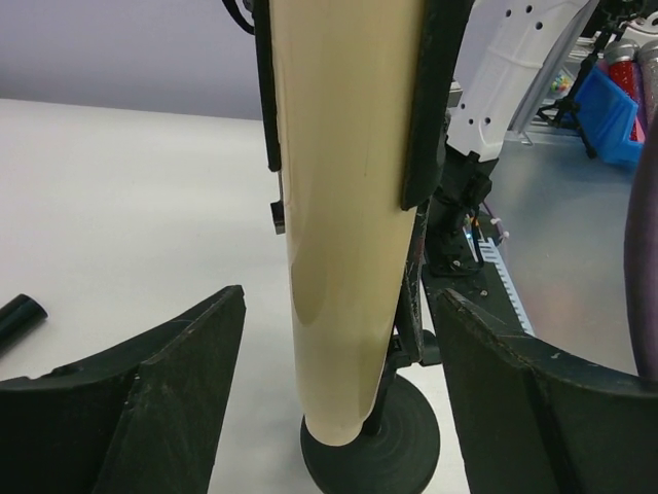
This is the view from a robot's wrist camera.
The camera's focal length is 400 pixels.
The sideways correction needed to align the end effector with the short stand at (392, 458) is 4.5 cm right.
